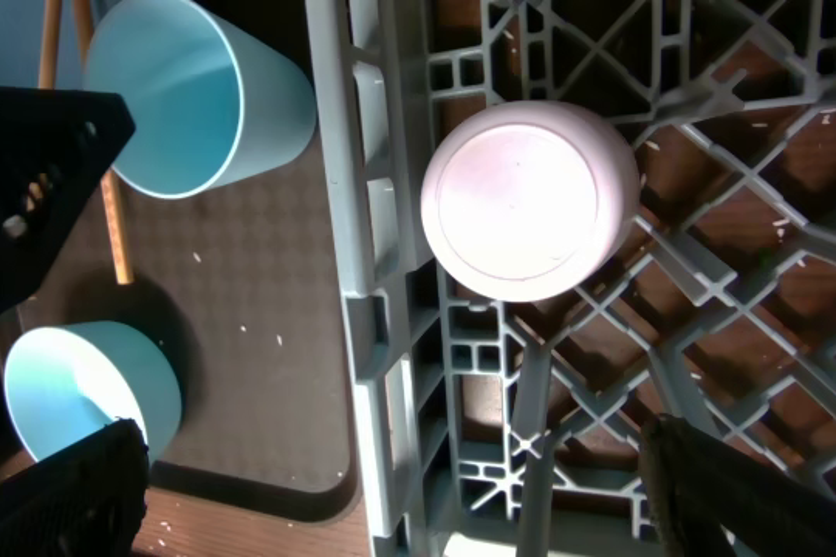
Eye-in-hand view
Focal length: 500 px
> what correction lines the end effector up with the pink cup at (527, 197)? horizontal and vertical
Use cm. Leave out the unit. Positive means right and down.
+3.8, -3.5
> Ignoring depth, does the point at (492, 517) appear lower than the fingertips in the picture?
yes
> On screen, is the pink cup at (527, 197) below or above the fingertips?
above
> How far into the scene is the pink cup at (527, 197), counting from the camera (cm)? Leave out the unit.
13.4
